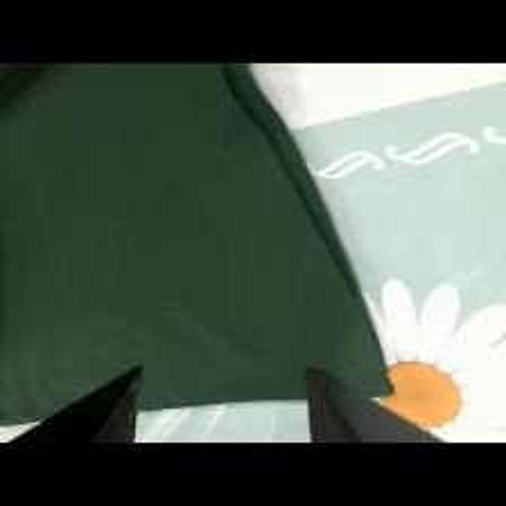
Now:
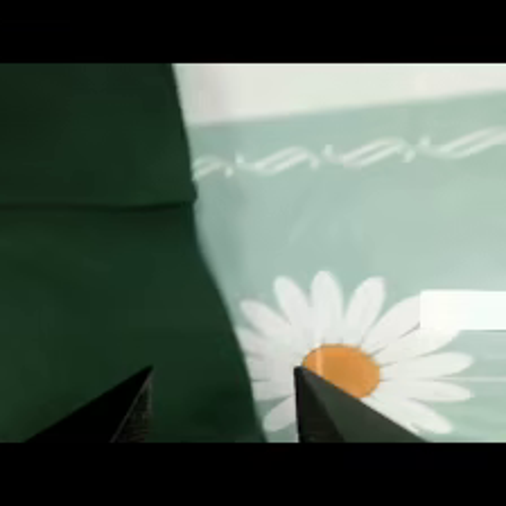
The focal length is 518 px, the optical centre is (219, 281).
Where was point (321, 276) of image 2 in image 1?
[390, 283]
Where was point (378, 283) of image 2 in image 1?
[452, 290]
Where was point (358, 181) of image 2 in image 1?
[423, 181]
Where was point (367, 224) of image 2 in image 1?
[435, 226]
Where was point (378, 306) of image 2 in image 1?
[454, 317]
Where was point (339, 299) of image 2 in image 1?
[411, 308]
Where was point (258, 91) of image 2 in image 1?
[320, 97]
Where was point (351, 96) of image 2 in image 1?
[411, 94]
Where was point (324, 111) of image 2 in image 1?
[384, 112]
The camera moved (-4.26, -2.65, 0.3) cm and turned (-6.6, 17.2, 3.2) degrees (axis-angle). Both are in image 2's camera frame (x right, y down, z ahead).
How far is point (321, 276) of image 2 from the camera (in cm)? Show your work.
Match in image 1: (390, 283)
Lens distortion: small
Corrected for the turn = (390, 283) rotated by (6.6, -17.2, -3.2) degrees = (227, 219)
Shift in x = 227 - 321 = -94 px
Pixels from centre = 227 - 219 = 8 px
Depth = (focal length · move right - pixels from centre · move ahead) / shift = (518 · (-4.26) - 8 · 0.3) / (-94) = (-2206.68 - 2.4) / (-94) = -2209.08 / (-94) = 23.5 cm
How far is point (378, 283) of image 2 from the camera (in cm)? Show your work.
Match in image 1: (452, 290)
Lens distortion: small
Corrected for the turn = (452, 290) rotated by (6.6, -17.2, -3.2) degrees = (282, 224)
Shift in x = 282 - 378 = -96 px
Pixels from centre = 282 - 219 = 63 px
Depth = (focal length · move right - pixels from centre · move ahead) / shift = (518 · (-4.26) - 63 · 0.3) / (-96) = (-2206.68 - 18.9) / (-96) = -2225.58 / (-96) = 23.2 cm
